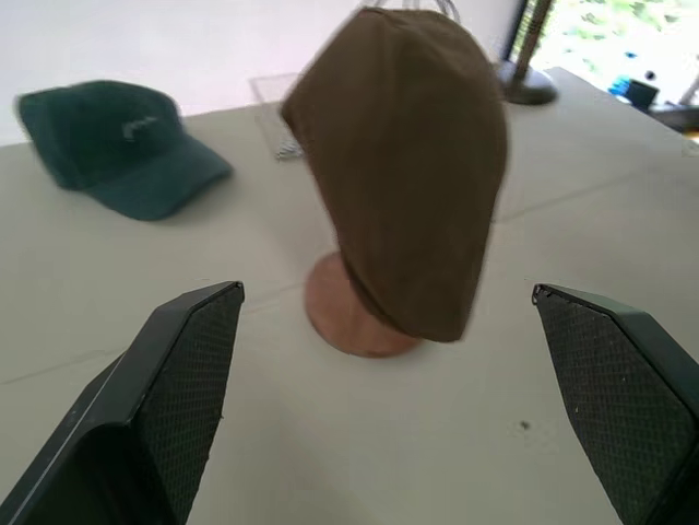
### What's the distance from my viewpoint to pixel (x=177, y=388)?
7 centimeters

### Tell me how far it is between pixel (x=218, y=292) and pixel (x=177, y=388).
3 centimeters

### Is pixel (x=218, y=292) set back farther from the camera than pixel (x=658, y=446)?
yes

